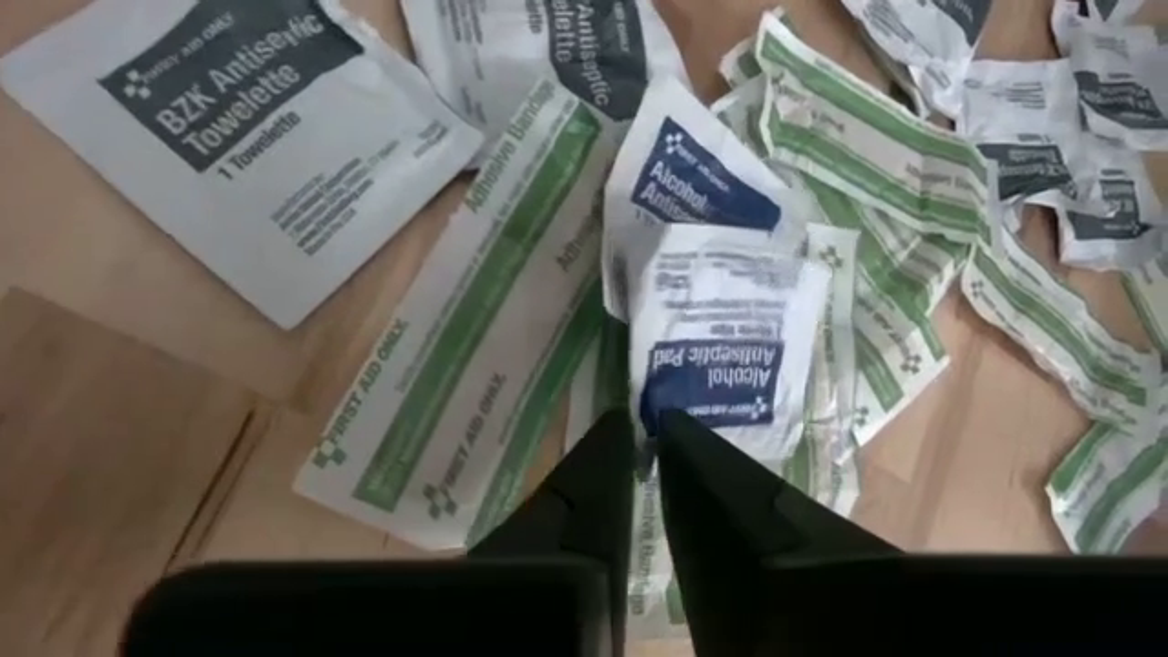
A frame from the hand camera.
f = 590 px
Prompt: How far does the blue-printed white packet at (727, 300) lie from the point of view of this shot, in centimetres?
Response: 11.4 centimetres

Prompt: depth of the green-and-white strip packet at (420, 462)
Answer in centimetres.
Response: 9.7 centimetres

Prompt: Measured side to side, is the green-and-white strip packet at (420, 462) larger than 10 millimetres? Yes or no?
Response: Yes

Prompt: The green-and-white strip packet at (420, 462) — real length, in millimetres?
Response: 81 millimetres

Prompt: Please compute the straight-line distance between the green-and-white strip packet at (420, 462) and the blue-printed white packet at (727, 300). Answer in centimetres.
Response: 6.3 centimetres

